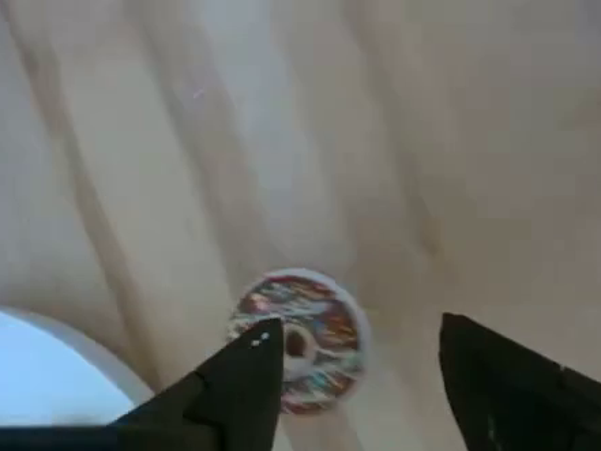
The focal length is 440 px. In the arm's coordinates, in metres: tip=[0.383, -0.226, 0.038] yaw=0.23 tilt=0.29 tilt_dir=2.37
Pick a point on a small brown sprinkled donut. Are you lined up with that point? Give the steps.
Small brown sprinkled donut: pixel (299, 339)
Going straight down, the gripper lands at: (367, 291)
Offset right in the image ≈ -0.021 m
Offset up in the image ≈ -0.014 m
Image right, in the arm's axes = (cos(yaw), sin(yaw)) = (cos(0.23), sin(0.23)) = (0.974, 0.228)
Image up, in the arm's axes = (-sin(yaw), cos(yaw)) = (-0.228, 0.974)
Move = offset right × image right + offset up × image up = -0.021 × (0.974, 0.228) + (-0.014) × (-0.228, 0.974) = (-0.017, -0.018) m
Target = tip + move = (0.383, -0.226) + (-0.017, -0.018) = (0.366, -0.244) m
Length of the move = √((-0.017)² + (-0.018)²) = 0.025 m
Lined up (within 0.02 m)? 0.025 ≥ 0.02, so no
